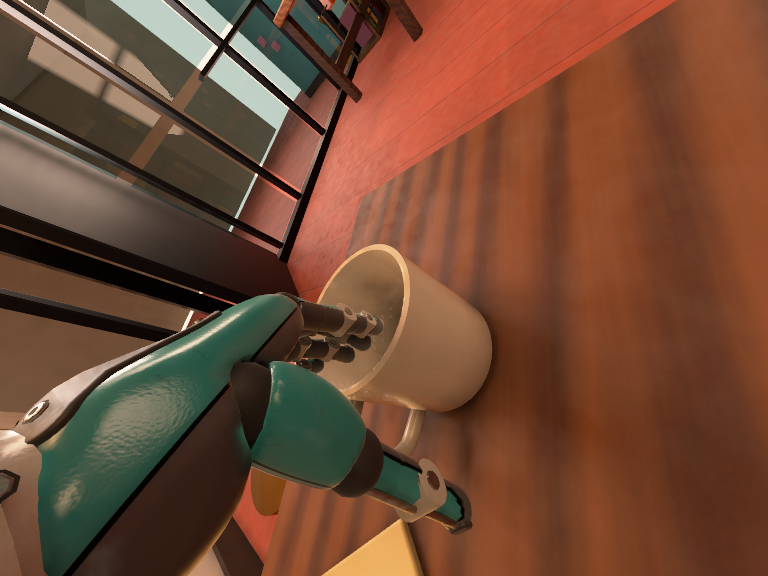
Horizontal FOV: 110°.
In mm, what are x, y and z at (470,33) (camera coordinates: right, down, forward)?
(455, -1340, 1417)

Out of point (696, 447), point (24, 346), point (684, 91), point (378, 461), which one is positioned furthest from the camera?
point (24, 346)

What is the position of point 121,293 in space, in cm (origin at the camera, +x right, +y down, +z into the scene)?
(-450.4, 9.4, 461.9)

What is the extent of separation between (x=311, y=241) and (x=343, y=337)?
1879 mm

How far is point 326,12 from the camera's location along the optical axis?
2.866m

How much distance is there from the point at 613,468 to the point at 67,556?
19.1 cm

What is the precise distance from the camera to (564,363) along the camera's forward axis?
16.5cm

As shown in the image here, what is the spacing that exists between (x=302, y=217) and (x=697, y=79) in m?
2.321

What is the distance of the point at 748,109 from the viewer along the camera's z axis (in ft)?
0.491

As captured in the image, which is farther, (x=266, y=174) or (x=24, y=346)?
(x=24, y=346)

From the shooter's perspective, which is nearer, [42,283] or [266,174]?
[266,174]

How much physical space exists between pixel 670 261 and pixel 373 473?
191mm

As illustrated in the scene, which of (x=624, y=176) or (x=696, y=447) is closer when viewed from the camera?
(x=696, y=447)

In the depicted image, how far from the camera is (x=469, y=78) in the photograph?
125.1cm

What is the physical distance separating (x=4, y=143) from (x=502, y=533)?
6.864ft

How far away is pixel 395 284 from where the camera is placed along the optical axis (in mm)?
225

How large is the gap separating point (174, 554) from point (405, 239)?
0.316 m

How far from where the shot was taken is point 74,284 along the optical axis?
13.993 feet

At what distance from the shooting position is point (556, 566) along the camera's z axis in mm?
134

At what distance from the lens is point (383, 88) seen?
2.093 metres

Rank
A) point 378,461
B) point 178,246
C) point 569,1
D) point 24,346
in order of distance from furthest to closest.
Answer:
point 24,346 > point 178,246 > point 569,1 > point 378,461

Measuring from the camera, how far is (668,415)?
0.418 feet

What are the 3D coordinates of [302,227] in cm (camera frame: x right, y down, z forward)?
(-66.3, -49.2, 218.9)
